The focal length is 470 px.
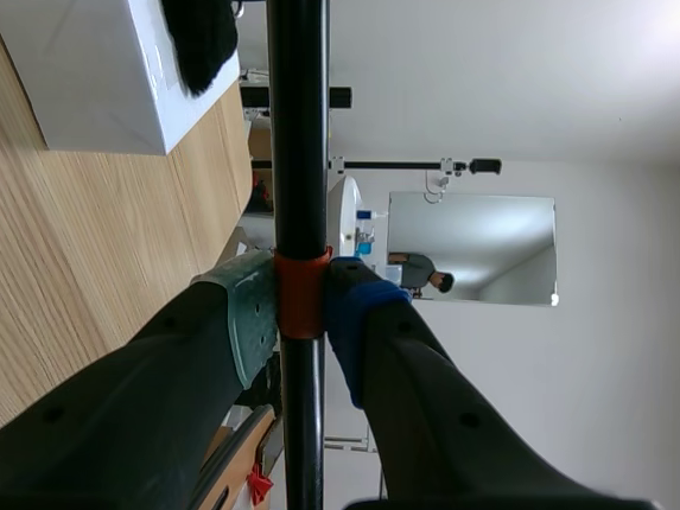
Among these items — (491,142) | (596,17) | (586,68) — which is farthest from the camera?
(491,142)

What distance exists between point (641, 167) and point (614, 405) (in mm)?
1323

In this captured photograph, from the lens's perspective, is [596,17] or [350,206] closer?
[596,17]

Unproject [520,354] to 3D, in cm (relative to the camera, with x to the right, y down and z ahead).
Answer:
(96.1, 52.8, 245.2)

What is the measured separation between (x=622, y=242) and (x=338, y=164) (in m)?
2.030

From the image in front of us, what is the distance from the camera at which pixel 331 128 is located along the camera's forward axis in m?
2.431

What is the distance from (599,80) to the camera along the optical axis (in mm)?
1893

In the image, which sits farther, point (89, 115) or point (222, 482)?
point (222, 482)

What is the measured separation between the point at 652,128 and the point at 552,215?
24.83 inches

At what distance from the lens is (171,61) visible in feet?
0.897

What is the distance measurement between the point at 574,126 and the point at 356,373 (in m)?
2.524

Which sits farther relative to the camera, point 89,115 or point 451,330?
point 451,330

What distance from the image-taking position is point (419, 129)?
2394 millimetres

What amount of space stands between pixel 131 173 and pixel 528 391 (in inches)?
96.91

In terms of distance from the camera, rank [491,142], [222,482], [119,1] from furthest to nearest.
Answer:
1. [491,142]
2. [222,482]
3. [119,1]

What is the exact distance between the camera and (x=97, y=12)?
9.12 inches

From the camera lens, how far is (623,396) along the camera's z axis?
7.701 ft

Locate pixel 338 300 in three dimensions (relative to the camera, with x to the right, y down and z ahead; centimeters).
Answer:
(0.0, 1.1, 11.0)

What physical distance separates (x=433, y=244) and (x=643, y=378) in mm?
1285

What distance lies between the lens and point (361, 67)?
1.943m

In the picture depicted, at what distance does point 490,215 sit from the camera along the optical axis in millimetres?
2631

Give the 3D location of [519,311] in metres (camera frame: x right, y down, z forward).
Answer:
(0.971, 0.306, 2.500)

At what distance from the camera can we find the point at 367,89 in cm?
209.0
